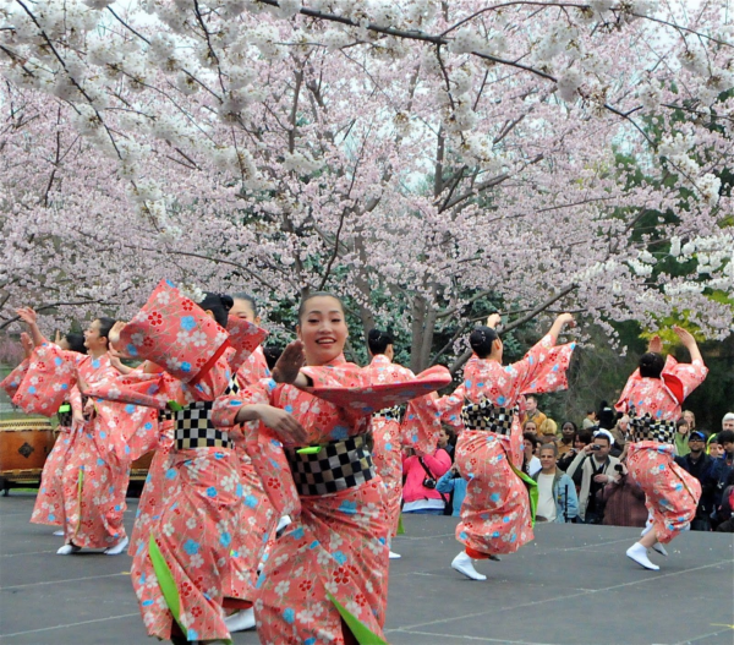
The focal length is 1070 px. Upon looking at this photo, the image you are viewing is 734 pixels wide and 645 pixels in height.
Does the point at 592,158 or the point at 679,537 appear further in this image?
the point at 592,158

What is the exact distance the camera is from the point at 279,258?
14398 mm

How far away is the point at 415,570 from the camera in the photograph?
7.65 meters

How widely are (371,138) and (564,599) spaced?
813 centimetres

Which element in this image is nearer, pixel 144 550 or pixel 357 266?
pixel 144 550

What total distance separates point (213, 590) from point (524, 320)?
997 cm

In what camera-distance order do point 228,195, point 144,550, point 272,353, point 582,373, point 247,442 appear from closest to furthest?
point 247,442 → point 144,550 → point 272,353 → point 228,195 → point 582,373

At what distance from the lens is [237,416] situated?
3.54 meters

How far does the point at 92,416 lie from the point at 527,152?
8036mm

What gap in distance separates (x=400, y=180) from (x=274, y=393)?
10.8m

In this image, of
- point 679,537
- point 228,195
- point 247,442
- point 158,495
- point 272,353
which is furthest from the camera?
point 228,195

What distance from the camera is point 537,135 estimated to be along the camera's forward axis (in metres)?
14.4

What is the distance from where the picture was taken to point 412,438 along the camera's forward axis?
7.52 m

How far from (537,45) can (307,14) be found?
4.45 feet

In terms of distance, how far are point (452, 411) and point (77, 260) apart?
9.27 metres

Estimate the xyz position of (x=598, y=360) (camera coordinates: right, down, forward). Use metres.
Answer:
(5.43, 0.89, 25.12)

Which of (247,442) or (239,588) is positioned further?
(239,588)

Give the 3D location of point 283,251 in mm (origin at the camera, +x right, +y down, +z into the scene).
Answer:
(-1051, -890, 13453)

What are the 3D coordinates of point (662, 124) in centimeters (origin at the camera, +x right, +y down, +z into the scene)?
(422, -283, 1530)

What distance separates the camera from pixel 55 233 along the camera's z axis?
569 inches

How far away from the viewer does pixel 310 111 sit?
46.8 ft

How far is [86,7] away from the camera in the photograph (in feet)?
15.0

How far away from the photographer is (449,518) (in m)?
11.0
